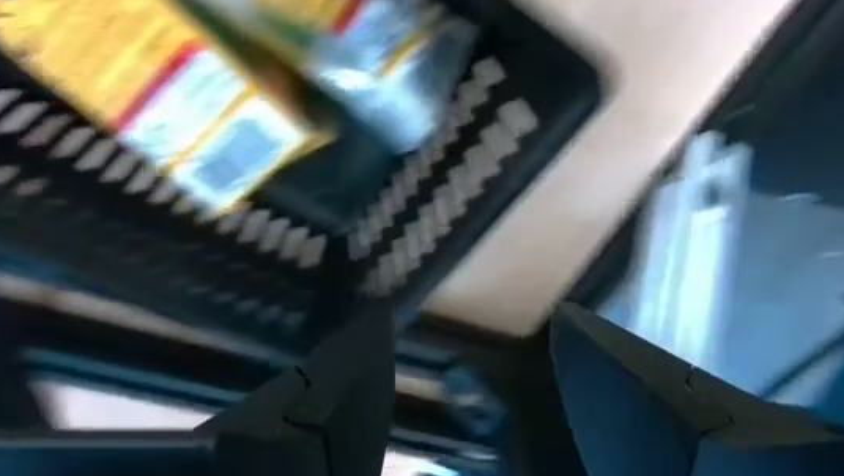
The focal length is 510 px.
how far forward along the tool axis is the yellow packet at [68, 10] relative to the finger tips
Roughly is fine.
roughly 20 mm

For alignment with the yellow packet at [68, 10], is a left correction of the hand required? (Y/N)
Y

